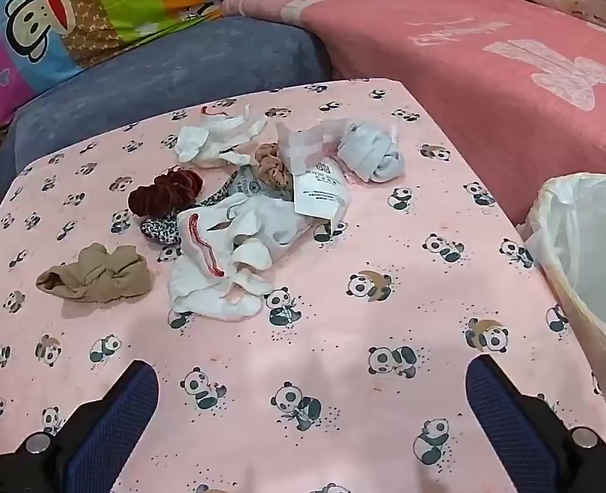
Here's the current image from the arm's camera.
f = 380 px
* **less depth (the beige cloth located at x=98, y=274 vs the dark red scrunchie located at x=166, y=191):** the beige cloth
* **the blue cushion located at x=181, y=72 or pixel x=510, y=69 nearer camera:** pixel x=510, y=69
* **camera-to-tan scrunchie located at x=273, y=167 distance:** 0.35 m
* **the blue cushion located at x=181, y=72–the panda-print table located at x=334, y=464 distance:** 0.75 m
